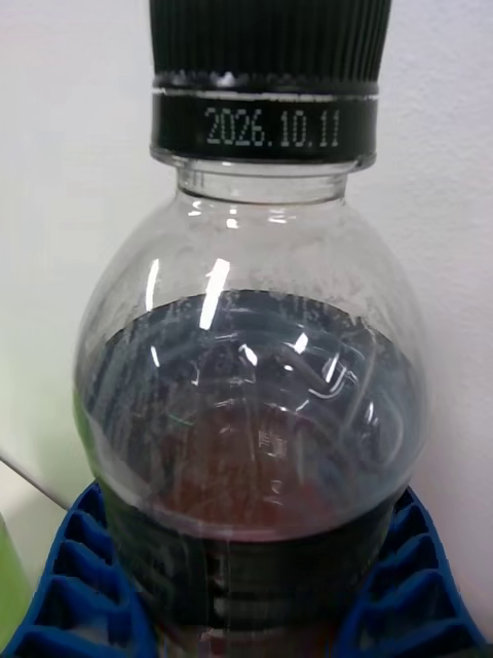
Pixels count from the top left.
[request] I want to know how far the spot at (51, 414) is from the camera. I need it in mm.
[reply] About 413 millimeters.
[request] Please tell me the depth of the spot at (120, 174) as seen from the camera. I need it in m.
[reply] About 0.224 meters.
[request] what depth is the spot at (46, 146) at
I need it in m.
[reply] About 0.248 meters.
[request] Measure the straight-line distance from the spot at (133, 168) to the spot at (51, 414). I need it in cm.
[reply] About 29.5 centimeters.
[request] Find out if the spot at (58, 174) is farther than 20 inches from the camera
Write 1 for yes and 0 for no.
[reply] 0
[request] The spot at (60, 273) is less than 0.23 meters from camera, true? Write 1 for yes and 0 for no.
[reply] 0
